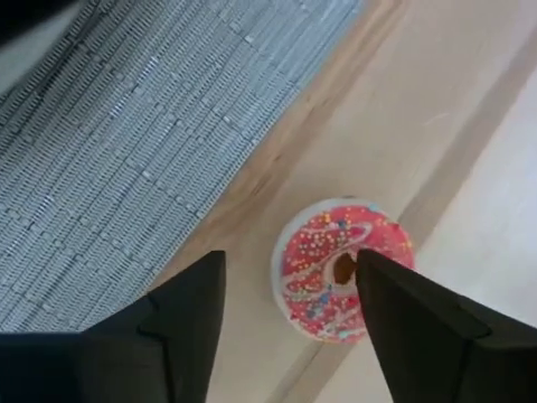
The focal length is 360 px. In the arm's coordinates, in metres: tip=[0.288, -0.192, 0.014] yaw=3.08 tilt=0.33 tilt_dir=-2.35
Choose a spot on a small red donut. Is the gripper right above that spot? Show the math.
Small red donut: at (340, 269)
Going straight down, the gripper lands at: (290, 265)
Gap right in the image ≈ 0.016 m
Gap up in the image ≈ -0.002 m
Image right, in the arm's axes = (cos(yaw), sin(yaw)) = (cos(3.08), sin(3.08)) = (-0.998, 0.062)
Image up, in the arm's axes = (-sin(yaw), cos(yaw)) = (-0.062, -0.998)
Move = gap right * image right + gap up * image up = 0.016 * (-0.998, 0.062) + (-0.002) * (-0.062, -0.998) = (-0.016, 0.003) m
Goal = tip + move = (0.288, -0.192) + (-0.016, 0.003) = (0.272, -0.189) m
Distance to move = sqrt((-0.016)^2 + 0.003^2) = 0.016 m
Lined up (within 0.02 m)? 0.016 < 0.02, so yes
